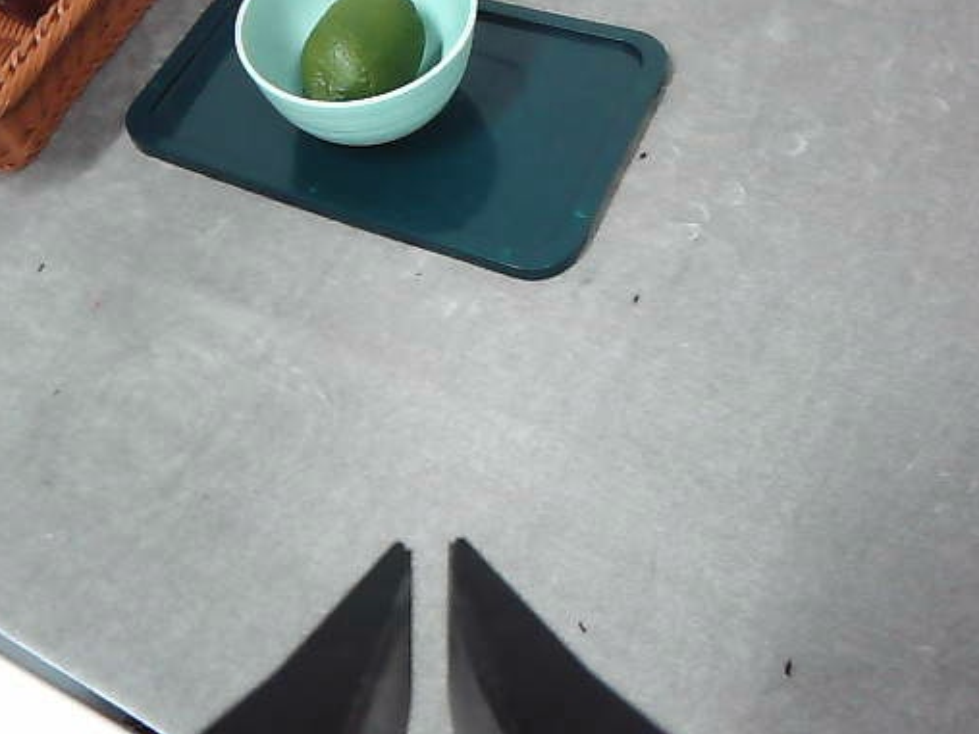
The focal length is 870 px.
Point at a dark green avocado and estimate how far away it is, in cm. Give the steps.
Pixel: (363, 43)
Endpoints: (305, 44), (424, 44)
Apparent size = 424 − 305 = 119 px
Physical size ≈ 5.8 cm
Distance = focal length × physical size ÷ apparent size = 870 × 5.8 ÷ 119 = 42.4 cm
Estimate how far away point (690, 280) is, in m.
0.401
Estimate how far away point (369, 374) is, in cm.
39.9
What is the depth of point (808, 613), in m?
0.327
